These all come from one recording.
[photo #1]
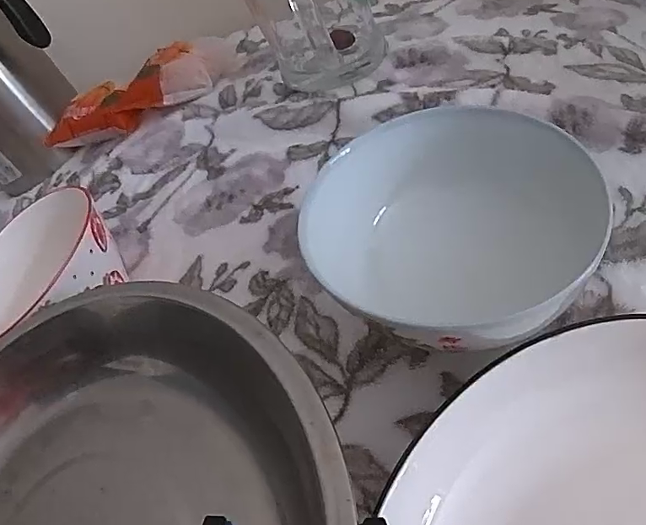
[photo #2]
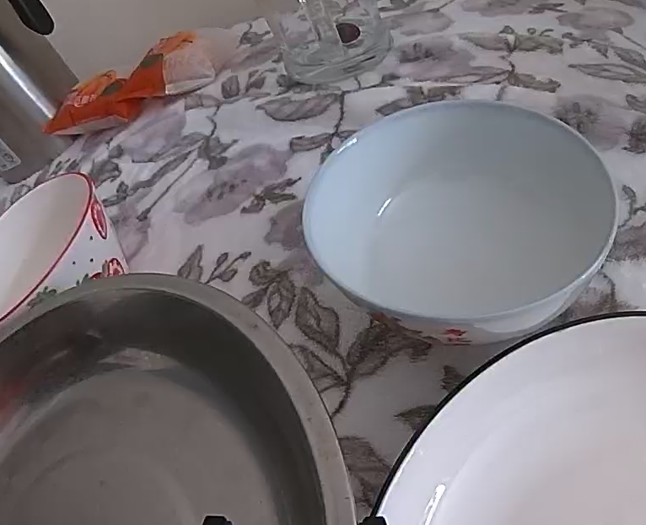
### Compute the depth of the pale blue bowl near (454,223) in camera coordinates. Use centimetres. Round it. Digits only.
21

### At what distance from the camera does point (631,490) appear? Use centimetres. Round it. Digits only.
14

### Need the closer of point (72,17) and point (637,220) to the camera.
point (637,220)

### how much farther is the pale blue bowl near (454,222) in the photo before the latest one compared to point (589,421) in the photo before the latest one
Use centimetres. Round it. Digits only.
6

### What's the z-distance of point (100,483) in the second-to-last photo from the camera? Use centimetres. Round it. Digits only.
18

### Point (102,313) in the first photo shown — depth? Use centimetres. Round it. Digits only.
20

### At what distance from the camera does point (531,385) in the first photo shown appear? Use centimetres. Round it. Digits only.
16

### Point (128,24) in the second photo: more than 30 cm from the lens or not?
yes

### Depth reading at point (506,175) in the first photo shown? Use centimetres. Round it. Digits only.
21

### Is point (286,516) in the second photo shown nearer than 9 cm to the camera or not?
no

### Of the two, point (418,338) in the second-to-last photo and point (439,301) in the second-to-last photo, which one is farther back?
point (439,301) in the second-to-last photo

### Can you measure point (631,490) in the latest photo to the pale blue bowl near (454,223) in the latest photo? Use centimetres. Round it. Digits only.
12

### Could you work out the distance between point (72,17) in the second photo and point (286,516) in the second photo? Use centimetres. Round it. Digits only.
57

